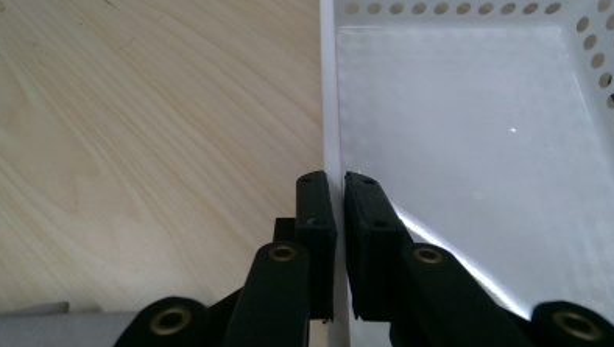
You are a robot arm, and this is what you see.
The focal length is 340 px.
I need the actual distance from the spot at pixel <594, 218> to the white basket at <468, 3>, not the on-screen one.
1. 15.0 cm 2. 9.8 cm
1
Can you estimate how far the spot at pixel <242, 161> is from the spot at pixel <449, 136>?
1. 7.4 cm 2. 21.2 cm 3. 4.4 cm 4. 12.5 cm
4
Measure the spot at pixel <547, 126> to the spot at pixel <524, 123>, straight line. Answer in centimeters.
1.4 cm
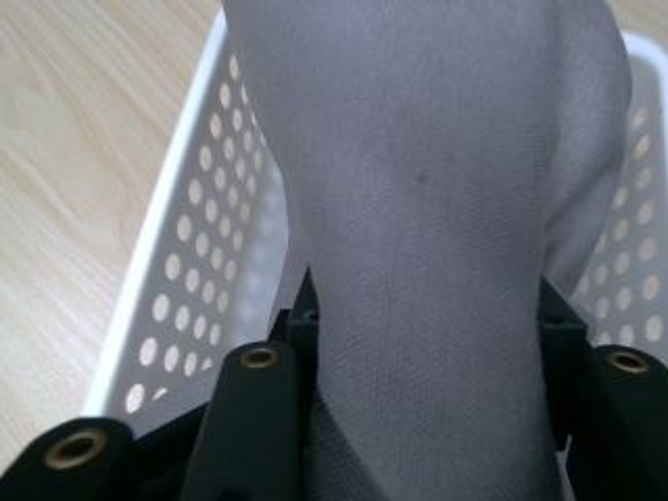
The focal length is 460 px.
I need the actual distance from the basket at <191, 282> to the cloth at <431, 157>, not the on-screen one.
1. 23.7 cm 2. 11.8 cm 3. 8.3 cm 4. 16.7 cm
2
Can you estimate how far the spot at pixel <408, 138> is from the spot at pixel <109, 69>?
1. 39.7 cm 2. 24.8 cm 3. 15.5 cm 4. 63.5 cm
2
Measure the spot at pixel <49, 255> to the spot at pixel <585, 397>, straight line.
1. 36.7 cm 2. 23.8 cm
2
